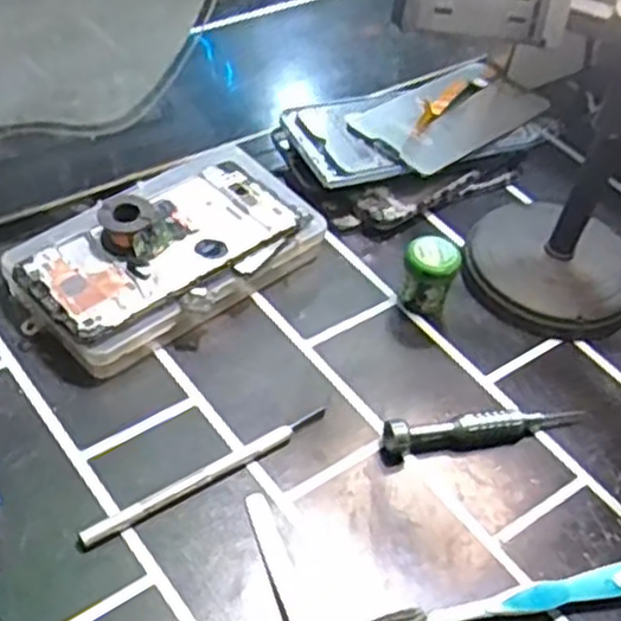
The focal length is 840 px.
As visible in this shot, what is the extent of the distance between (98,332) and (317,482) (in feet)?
0.443

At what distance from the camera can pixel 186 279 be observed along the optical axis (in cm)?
45.5

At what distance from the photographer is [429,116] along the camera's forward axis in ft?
1.905

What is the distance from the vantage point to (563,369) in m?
0.485

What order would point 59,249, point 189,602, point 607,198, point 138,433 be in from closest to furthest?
point 189,602 → point 138,433 → point 59,249 → point 607,198

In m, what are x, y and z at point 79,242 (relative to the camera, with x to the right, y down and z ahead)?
(-0.129, -0.037, 0.469)

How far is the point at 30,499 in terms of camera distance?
38.7 centimetres

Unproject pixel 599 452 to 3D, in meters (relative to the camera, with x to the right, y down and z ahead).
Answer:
(0.153, 0.076, 0.443)

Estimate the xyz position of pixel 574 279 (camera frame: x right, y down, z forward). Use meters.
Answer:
(0.155, -0.017, 0.504)

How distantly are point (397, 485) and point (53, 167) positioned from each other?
0.956ft

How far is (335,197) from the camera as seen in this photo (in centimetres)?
54.8

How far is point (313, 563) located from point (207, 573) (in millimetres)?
49

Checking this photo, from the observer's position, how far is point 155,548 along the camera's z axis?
37.3cm

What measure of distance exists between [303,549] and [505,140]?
12.97 inches

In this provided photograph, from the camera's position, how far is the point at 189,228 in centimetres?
48.3

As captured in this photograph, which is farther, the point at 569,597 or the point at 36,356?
the point at 36,356

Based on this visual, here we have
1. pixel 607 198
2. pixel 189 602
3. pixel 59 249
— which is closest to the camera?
pixel 189 602

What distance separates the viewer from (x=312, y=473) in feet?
1.353

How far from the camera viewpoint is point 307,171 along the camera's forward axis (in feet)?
1.798

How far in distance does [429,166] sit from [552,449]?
19.6 centimetres

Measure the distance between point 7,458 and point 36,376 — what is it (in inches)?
2.01

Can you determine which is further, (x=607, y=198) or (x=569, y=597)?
(x=607, y=198)
